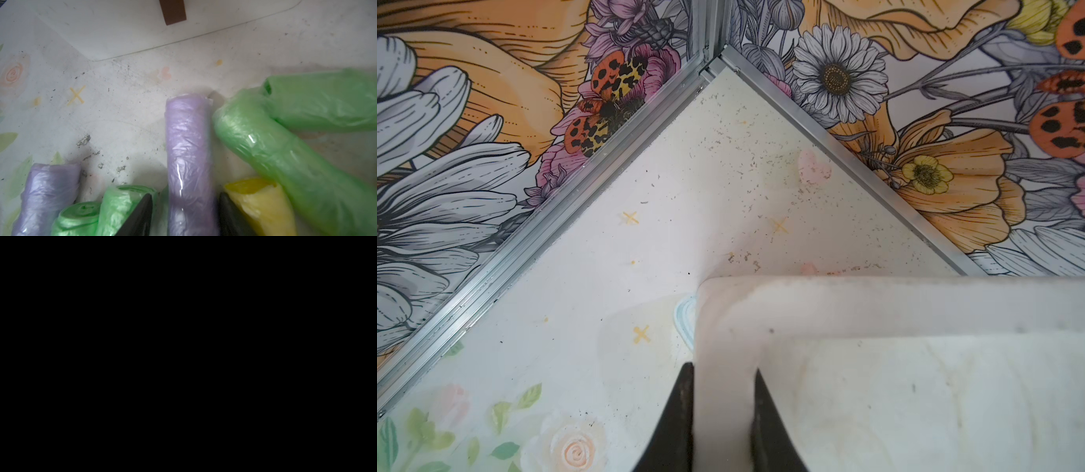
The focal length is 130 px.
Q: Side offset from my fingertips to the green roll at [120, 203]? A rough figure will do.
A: Left 4 cm.
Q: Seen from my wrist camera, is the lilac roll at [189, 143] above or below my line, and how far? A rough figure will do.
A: Up 3 cm.
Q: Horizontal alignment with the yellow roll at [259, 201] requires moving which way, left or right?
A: Right.
